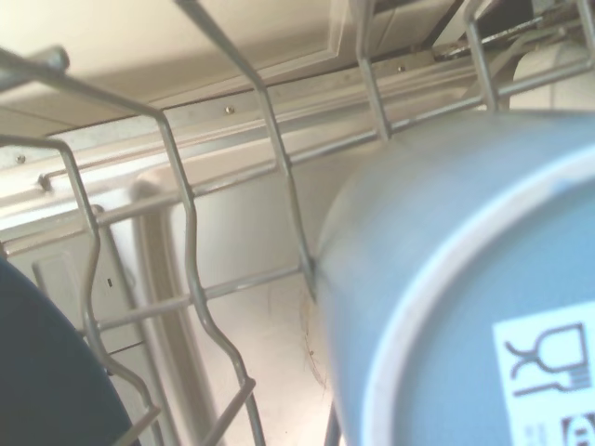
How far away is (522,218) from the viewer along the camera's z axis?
0.064 metres

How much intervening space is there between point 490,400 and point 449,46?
486 millimetres

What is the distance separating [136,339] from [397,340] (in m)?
0.376

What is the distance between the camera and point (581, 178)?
6.3 centimetres

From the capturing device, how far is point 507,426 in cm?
6.9

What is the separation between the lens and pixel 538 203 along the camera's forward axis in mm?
64

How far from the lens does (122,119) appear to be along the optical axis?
1.444ft

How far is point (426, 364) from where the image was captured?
0.068 meters

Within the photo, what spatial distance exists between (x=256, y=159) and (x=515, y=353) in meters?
0.392

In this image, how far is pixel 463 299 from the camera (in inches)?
2.63

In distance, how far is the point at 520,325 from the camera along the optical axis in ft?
0.222

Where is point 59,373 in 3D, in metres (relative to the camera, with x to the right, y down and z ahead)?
(-0.067, 0.040, 0.152)

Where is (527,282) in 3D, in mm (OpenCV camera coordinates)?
(26, 7, 67)

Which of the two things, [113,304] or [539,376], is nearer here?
[539,376]

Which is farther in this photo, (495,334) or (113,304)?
(113,304)

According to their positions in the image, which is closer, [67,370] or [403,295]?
[403,295]
